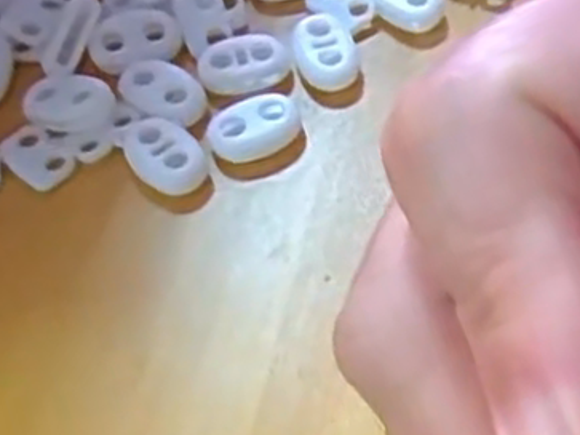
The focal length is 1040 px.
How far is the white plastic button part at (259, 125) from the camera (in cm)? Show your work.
Endpoints: (210, 147), (299, 110)
Actual size ≈ 2.3 cm
Size in pixels = √((299 - 210)² + (147 - 110)²) = 96 px
Distance = focal length × actual size / size in pixels = 1040 × 2.3 / 96 = 24.9 cm
